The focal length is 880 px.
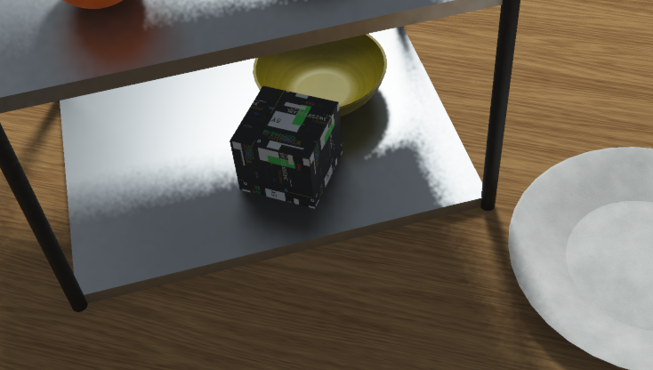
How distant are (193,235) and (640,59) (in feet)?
1.651

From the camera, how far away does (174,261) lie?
778 mm

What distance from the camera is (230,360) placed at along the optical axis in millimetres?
724

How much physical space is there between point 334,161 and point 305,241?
0.298ft

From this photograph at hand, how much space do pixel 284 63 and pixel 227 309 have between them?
285 mm

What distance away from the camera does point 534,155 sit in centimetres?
85.0

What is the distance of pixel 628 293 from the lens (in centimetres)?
73.6

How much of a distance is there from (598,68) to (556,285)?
0.293 m

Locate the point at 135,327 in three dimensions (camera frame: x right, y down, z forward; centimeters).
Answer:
(-16.2, 12.1, 75.1)

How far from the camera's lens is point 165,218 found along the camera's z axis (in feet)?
2.660

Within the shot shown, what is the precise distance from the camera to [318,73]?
921 mm

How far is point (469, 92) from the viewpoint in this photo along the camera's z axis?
913 mm

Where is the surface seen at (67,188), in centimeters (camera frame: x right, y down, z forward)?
(-24.7, 0.3, 84.3)

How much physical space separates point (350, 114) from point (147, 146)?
0.204 meters

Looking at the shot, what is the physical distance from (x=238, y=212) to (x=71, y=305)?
16.7cm

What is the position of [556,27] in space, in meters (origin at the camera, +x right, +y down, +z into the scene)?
(0.254, -0.174, 0.972)

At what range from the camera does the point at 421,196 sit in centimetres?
80.8

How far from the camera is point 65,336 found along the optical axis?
0.750 m
